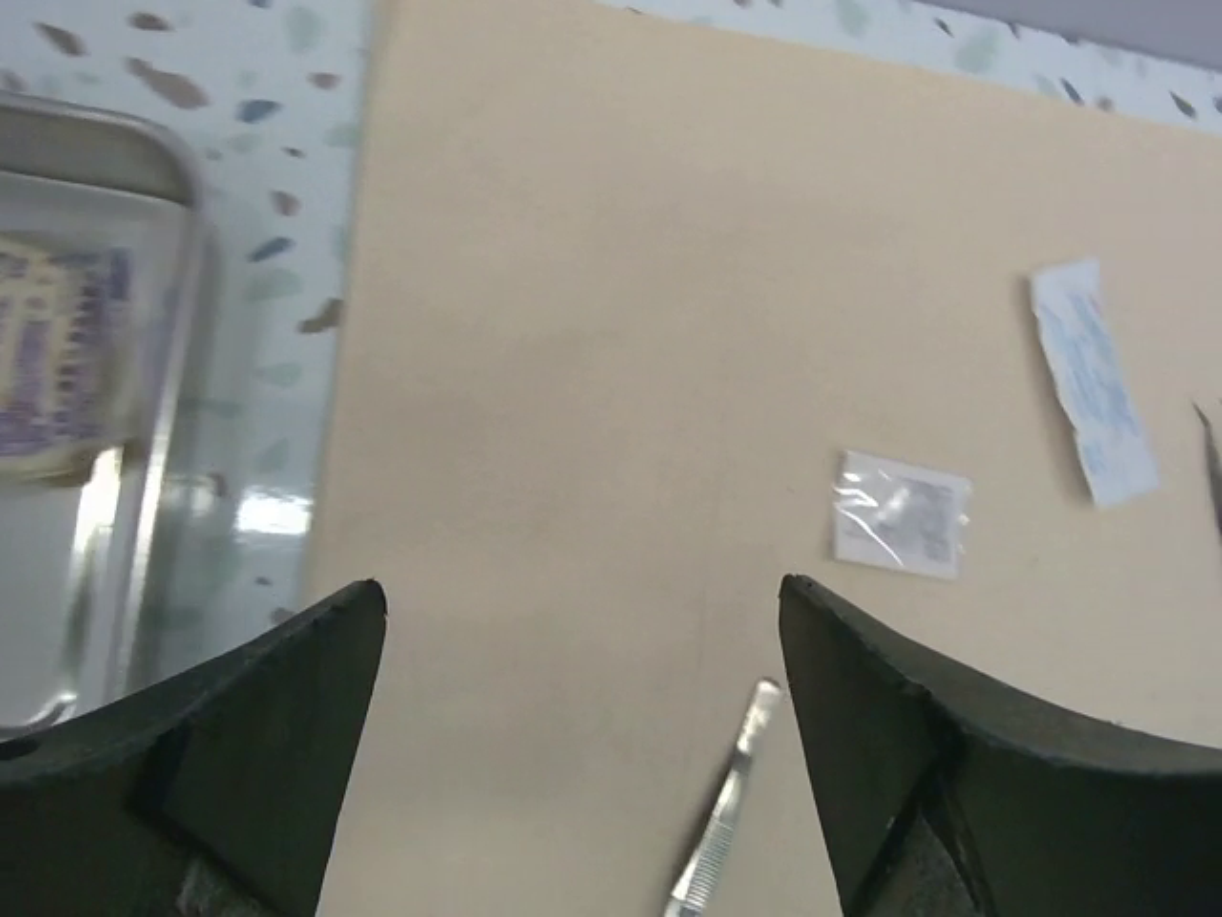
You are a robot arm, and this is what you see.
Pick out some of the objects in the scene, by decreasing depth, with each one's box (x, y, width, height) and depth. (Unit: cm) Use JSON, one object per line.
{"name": "white paper packet", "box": [1031, 260, 128, 246], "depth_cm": 34.9}
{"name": "small clear plastic packet", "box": [834, 451, 138, 128], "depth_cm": 32.7}
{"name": "brown paper sheet", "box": [315, 0, 907, 917], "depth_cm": 31.3}
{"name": "silver scalpel handle", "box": [664, 678, 119, 239], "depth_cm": 29.1}
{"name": "metal tray", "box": [0, 94, 204, 647], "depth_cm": 25.9}

